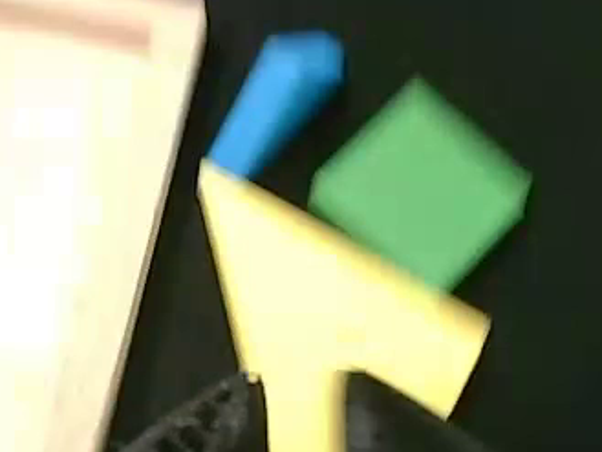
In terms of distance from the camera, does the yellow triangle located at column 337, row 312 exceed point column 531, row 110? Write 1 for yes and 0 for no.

0

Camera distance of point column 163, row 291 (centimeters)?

17.2

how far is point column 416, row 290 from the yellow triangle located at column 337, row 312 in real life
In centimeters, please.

1.8

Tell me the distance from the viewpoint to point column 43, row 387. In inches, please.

6.2

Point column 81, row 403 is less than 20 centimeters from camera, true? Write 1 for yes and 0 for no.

1

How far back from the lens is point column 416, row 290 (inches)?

6.9

